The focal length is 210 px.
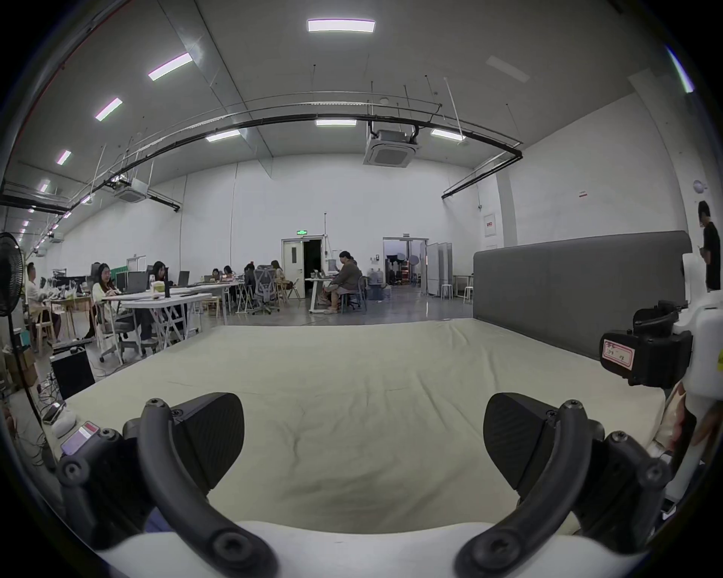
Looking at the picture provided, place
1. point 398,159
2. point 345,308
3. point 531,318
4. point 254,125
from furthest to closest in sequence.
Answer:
point 345,308 → point 398,159 → point 254,125 → point 531,318

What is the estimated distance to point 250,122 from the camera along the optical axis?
282.8cm

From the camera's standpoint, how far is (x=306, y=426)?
432 millimetres

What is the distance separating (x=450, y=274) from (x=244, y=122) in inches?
270.73

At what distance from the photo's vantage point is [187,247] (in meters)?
6.283

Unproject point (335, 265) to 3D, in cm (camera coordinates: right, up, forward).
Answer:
(-86.4, 80.7, 693.7)

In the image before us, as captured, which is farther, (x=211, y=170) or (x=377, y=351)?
(x=211, y=170)

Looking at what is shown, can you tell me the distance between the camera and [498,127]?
4337 mm

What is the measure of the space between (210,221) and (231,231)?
103.0 centimetres

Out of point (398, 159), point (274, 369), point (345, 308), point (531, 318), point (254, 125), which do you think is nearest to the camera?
point (274, 369)

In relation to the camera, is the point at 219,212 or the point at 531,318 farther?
the point at 219,212

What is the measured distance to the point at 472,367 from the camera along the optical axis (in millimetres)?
698

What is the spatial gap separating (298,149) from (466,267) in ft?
25.252

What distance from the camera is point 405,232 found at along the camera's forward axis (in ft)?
24.363

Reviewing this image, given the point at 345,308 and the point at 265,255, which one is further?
the point at 265,255

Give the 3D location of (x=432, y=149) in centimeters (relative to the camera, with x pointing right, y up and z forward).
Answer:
(255.0, 505.2, 635.9)

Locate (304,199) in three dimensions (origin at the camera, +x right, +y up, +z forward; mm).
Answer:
(-2000, 3130, 6849)

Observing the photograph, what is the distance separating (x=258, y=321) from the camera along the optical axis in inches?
145.86

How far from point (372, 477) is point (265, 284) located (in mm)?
4598

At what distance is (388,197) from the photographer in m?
7.237

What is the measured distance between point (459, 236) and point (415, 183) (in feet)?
8.789

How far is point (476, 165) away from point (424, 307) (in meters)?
6.734

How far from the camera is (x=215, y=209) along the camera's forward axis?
20.875 ft
